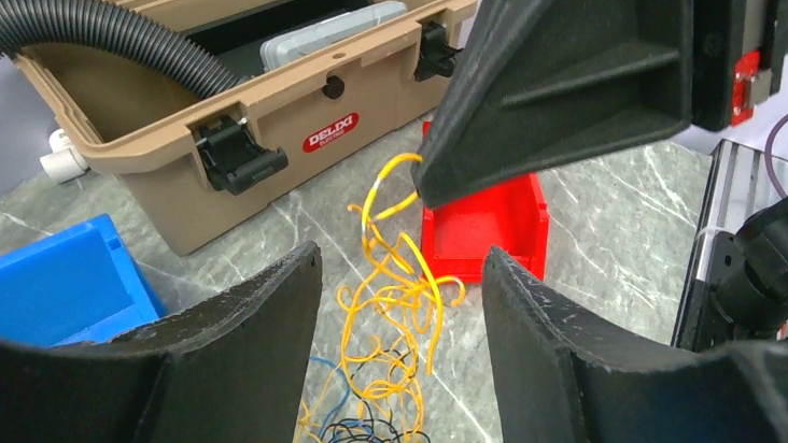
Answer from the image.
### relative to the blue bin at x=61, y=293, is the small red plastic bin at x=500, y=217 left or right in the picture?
Right

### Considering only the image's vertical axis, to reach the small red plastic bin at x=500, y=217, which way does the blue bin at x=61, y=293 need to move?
Up

